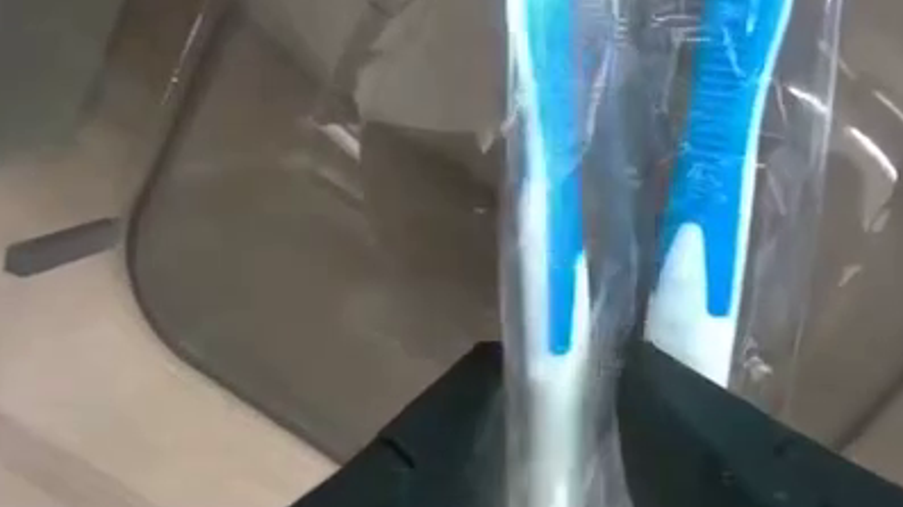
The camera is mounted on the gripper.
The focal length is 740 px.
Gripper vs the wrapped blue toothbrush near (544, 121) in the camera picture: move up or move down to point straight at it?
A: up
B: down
A
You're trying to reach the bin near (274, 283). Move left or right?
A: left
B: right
A
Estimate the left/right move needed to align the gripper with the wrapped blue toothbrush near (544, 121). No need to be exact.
left: 5 millimetres
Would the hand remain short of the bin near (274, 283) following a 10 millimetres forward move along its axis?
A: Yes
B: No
A
